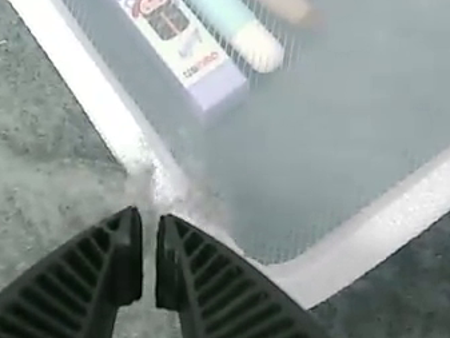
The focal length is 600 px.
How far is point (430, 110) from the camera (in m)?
0.182
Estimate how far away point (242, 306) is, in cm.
10.2
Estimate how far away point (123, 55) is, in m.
0.188
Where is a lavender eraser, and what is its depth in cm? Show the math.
Position in the image: (214, 83)
Opposite edges: (147, 42), (189, 9)
Apparent size = √((189 − 147)² + (42 − 9)²) = 53 px
True size ≈ 1.7 cm
Distance from the camera = focal length × true size / apparent size = 600 × 1.7 / 53 = 19.2 cm
